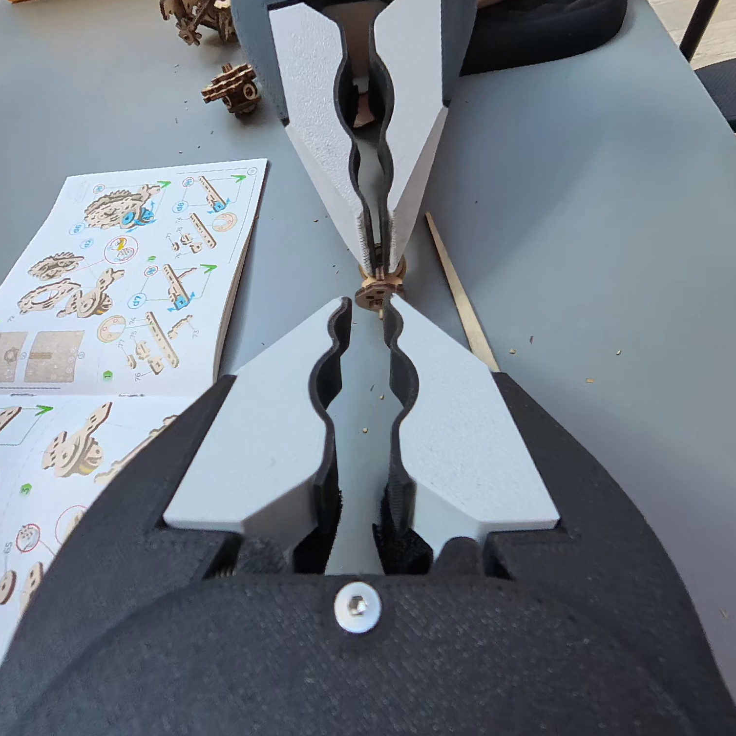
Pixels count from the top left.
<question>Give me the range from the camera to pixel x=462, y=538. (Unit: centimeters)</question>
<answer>That's 6.4 centimeters.</answer>
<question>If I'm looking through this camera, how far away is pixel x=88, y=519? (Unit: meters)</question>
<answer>Around 0.068 meters.</answer>
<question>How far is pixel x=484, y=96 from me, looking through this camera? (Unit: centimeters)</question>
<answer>Maybe 22.9 centimeters.</answer>
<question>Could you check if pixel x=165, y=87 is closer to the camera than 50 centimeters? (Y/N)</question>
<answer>Y</answer>
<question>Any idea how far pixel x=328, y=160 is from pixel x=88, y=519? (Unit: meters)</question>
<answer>It comes to 0.131 meters.</answer>
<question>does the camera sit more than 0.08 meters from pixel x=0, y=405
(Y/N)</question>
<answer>Y</answer>
